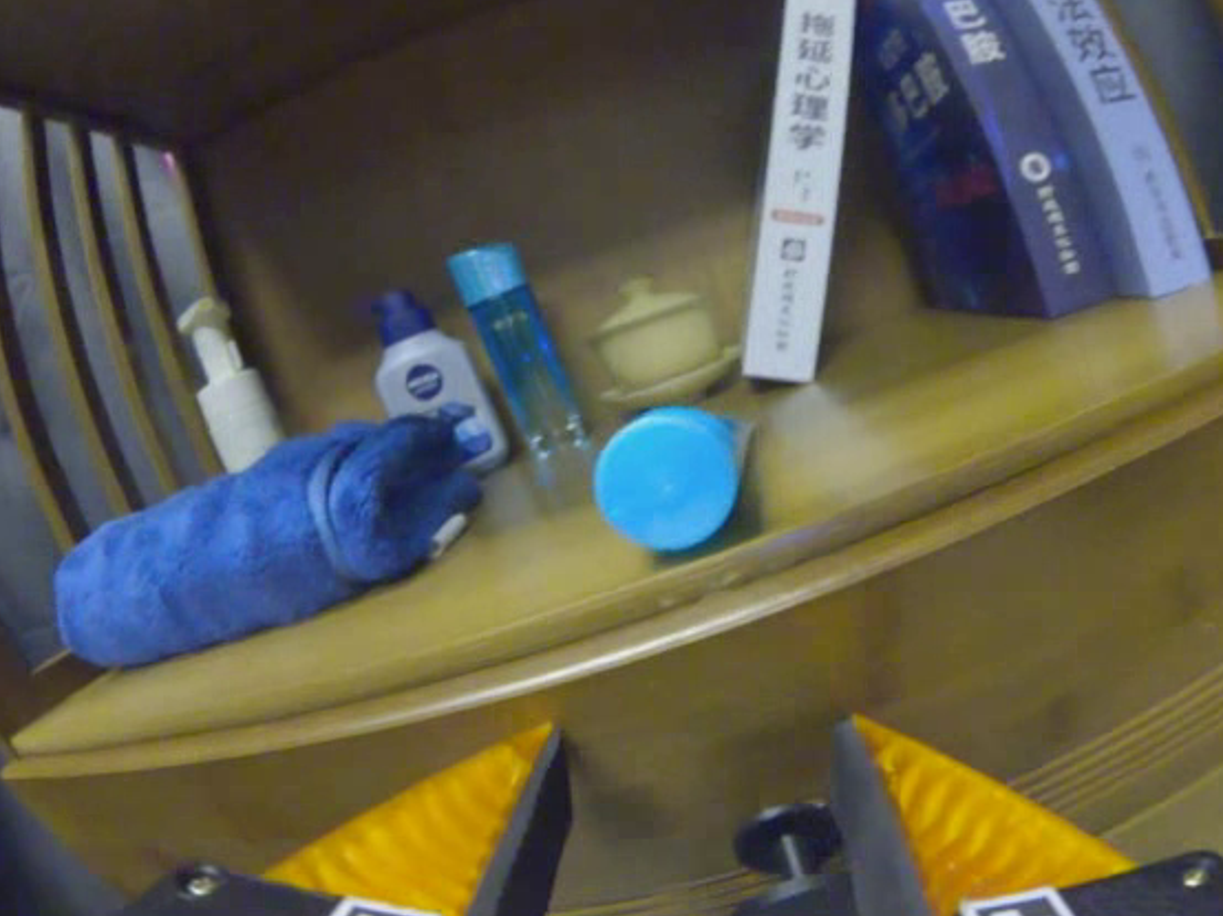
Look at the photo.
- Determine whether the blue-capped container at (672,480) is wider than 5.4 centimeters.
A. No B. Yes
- A
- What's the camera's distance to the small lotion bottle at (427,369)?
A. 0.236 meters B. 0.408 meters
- B
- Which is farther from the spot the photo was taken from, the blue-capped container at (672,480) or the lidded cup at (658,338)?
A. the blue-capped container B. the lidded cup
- B
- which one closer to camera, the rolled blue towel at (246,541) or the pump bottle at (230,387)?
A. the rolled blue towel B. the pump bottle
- A
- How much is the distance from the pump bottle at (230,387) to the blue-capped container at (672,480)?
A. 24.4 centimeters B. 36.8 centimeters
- B
